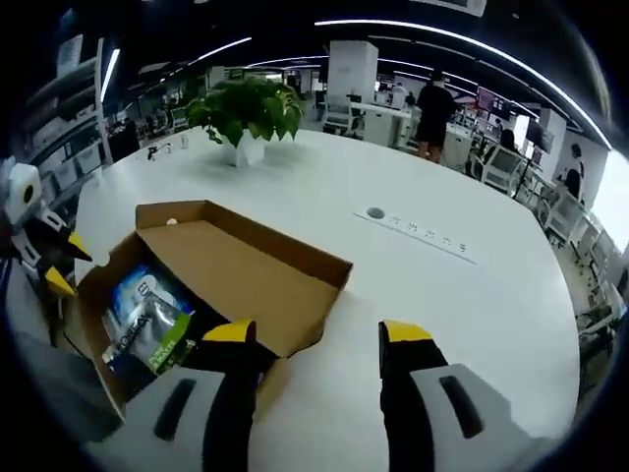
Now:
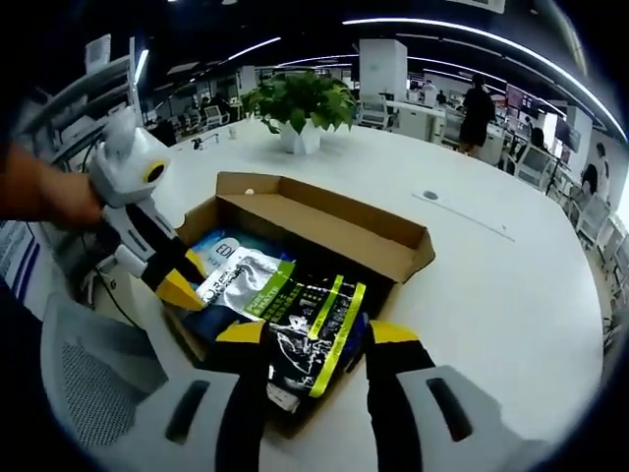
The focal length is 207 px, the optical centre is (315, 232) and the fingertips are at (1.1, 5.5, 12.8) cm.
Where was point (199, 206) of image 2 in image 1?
[122, 242]
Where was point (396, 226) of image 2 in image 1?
[318, 263]
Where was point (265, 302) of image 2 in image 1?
[163, 356]
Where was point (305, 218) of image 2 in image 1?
[221, 255]
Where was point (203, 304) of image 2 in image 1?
[118, 352]
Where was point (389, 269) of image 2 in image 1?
[280, 334]
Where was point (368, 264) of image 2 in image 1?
[263, 323]
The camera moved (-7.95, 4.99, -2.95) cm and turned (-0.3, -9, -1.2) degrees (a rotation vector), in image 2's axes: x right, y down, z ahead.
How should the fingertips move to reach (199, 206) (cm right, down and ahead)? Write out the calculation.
In image 1: (122, 242)
Lens distortion: too large to triangulate
Depth ≈ 28.3 cm
Right of the camera ≈ -17.9 cm
Down from the camera ≈ -3.9 cm
From the fingertips = (right, down, depth) - fingertips = (-17.9, -3.9, 28.3) - (1.1, 5.5, 12.8) = (-19.0, -9.4, 15.5) cm
Between the fingers? no
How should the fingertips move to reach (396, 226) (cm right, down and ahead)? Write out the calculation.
In image 1: (318, 263)
Lens distortion: too large to triangulate
Depth ≈ 30.9 cm
Right of the camera ≈ 12.8 cm
Down from the camera ≈ -0.9 cm
From the fingertips = (right, down, depth) - fingertips = (12.8, -0.9, 30.9) - (1.1, 5.5, 12.8) = (11.7, -6.4, 18.1) cm
Between the fingers? no
